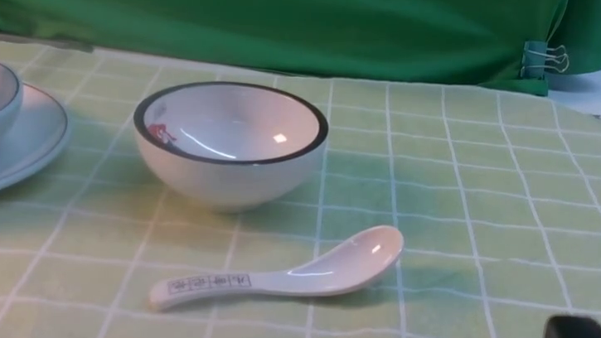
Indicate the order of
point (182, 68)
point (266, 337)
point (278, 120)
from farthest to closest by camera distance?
point (182, 68)
point (278, 120)
point (266, 337)

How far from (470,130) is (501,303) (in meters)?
0.203

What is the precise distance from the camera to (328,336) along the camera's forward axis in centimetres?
34.1

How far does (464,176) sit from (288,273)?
0.541 ft

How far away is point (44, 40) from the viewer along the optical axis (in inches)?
25.31

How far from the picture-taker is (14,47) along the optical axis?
2.021 feet

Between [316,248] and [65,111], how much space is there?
0.194 meters

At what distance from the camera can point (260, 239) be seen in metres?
0.404

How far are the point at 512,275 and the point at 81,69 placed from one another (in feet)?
1.198

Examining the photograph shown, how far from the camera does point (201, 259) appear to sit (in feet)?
1.260

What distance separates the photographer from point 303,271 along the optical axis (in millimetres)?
372

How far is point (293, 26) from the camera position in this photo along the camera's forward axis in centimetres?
64.6

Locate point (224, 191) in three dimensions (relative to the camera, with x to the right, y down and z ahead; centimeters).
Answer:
(-3.9, 1.2, 39.5)

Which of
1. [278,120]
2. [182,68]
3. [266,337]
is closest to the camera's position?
[266,337]

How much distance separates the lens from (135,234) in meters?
0.400

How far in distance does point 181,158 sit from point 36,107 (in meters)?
0.157

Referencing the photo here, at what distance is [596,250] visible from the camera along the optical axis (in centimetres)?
41.3

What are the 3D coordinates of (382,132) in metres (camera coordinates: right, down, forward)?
(0.059, -0.026, 0.534)

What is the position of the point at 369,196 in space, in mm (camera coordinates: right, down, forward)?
(41, 17, 452)

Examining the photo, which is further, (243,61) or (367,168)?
(243,61)

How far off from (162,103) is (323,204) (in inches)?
4.31

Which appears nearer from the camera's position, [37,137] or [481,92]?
[37,137]

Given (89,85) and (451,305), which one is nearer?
(451,305)
